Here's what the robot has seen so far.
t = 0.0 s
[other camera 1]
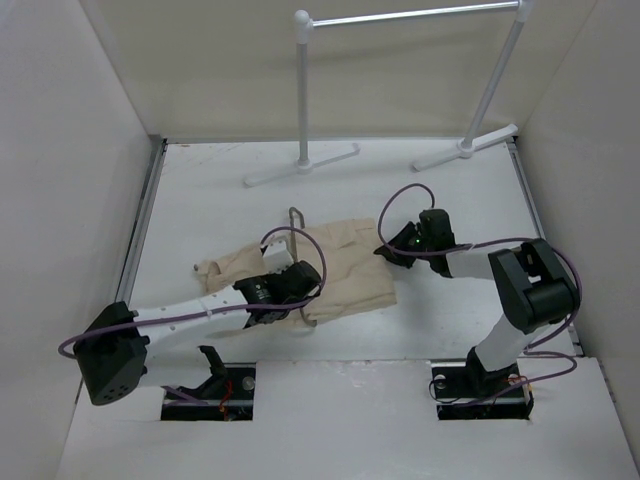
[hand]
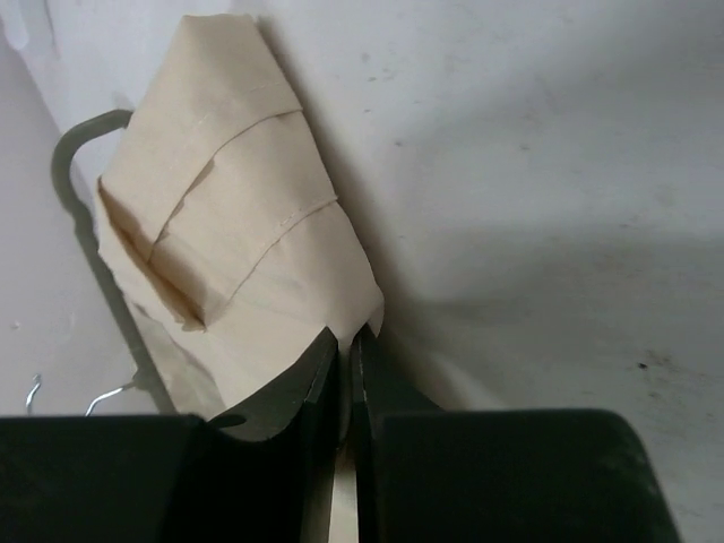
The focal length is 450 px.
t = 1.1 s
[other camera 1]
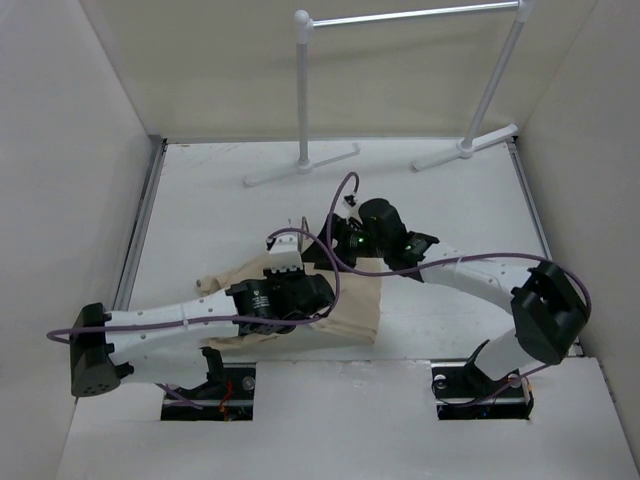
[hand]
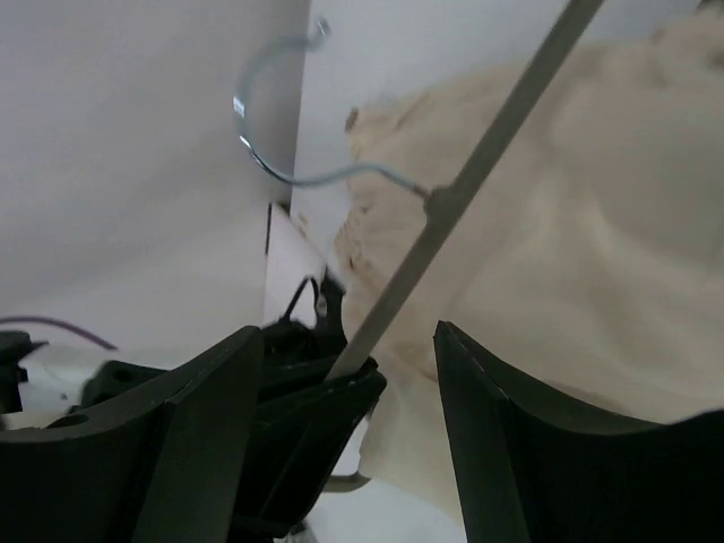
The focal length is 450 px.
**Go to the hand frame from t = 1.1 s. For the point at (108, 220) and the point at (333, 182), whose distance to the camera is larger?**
the point at (108, 220)

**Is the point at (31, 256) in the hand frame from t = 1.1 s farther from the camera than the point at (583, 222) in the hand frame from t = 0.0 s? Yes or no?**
yes

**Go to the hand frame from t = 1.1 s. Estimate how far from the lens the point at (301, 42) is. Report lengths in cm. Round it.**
~56 centimeters

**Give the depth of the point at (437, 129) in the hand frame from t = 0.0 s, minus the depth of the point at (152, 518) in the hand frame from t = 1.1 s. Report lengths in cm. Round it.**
3 centimeters

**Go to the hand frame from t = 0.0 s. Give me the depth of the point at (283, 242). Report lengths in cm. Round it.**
~14 centimeters

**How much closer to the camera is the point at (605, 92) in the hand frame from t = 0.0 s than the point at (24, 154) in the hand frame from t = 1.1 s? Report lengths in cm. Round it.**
45 centimeters

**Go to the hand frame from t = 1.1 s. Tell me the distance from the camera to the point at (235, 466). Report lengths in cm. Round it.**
~12 centimeters

